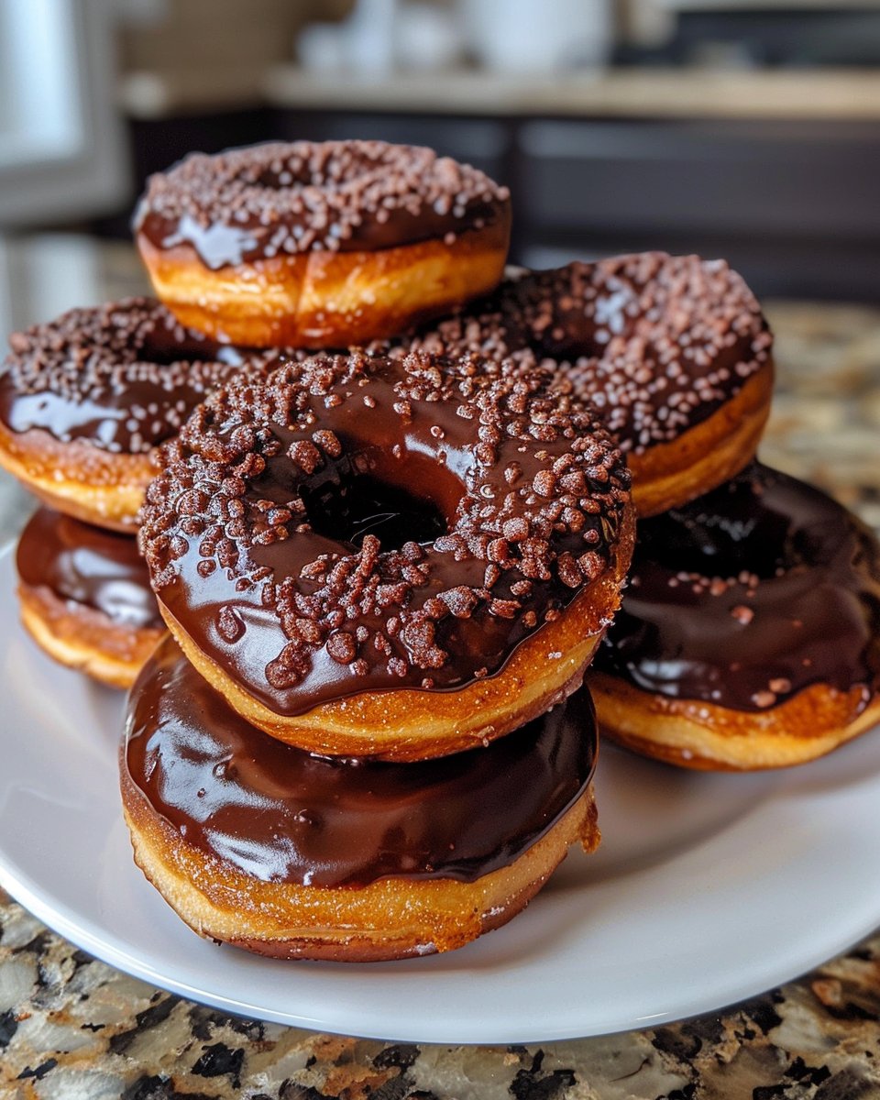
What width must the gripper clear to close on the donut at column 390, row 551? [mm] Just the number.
89
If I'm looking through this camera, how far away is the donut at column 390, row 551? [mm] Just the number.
315
